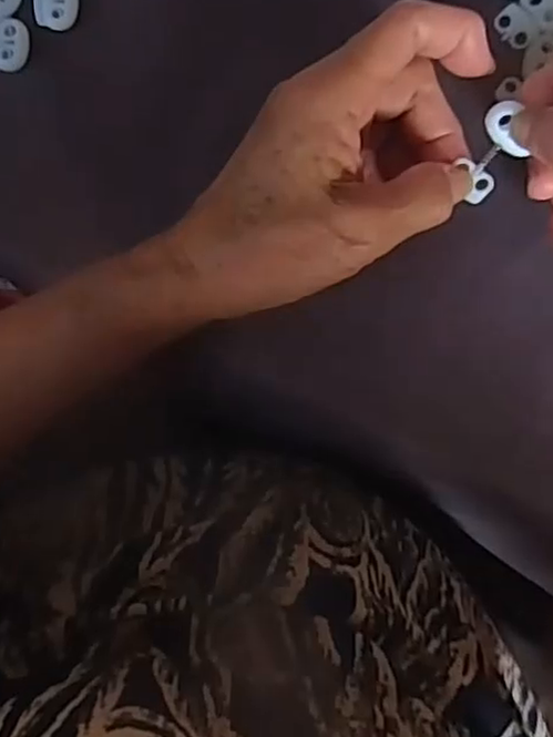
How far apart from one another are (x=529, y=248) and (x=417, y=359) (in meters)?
0.07

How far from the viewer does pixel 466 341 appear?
320 millimetres

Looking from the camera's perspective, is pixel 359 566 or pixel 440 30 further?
pixel 359 566

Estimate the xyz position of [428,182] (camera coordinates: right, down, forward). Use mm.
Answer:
(52, -65, 246)

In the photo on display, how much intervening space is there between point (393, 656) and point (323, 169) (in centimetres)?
19.0

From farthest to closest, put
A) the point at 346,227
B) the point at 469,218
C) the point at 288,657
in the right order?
the point at 469,218 → the point at 288,657 → the point at 346,227

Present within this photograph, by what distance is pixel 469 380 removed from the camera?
0.32m

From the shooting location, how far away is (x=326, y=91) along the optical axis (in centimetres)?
23.1

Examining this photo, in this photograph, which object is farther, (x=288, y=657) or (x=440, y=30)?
(x=288, y=657)

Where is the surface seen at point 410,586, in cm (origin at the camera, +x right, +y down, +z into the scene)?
(5.7, 9.3, 31.9)

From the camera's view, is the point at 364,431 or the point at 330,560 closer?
the point at 330,560

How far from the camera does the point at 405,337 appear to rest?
1.073 feet

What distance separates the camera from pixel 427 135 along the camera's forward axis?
268 mm

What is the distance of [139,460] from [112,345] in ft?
0.36

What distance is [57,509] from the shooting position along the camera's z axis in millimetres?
340

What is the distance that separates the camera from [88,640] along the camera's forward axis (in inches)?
10.68

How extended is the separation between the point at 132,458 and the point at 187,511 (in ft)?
0.15

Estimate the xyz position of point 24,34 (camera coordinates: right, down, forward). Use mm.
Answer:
(-110, -146, 291)

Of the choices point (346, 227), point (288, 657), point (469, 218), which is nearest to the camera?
point (346, 227)

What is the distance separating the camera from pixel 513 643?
1.269ft

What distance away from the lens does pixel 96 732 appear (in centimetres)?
21.0

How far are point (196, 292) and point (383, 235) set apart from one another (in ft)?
0.22

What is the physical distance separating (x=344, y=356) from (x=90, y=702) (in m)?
0.18
